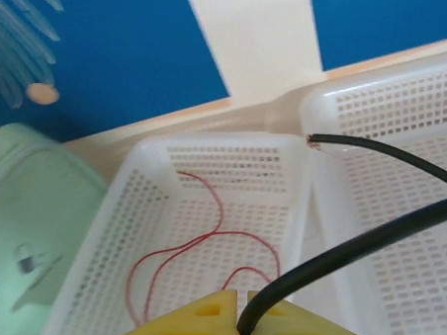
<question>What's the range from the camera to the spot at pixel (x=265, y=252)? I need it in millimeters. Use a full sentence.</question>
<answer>In this image, the depth of the spot at pixel (x=265, y=252) is roughly 501 mm.</answer>
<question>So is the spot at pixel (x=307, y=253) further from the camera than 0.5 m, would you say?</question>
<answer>no</answer>
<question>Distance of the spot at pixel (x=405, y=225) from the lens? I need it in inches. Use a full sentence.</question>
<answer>In this image, the depth of the spot at pixel (x=405, y=225) is roughly 2.7 in.</answer>
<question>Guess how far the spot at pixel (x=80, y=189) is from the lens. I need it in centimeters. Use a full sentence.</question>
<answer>The spot at pixel (x=80, y=189) lies at roughly 49.5 cm from the camera.</answer>
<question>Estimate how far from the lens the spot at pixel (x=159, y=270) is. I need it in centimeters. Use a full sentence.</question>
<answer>Looking through the camera, the spot at pixel (x=159, y=270) is about 53.7 cm away.</answer>
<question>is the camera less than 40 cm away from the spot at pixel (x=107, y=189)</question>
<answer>no</answer>
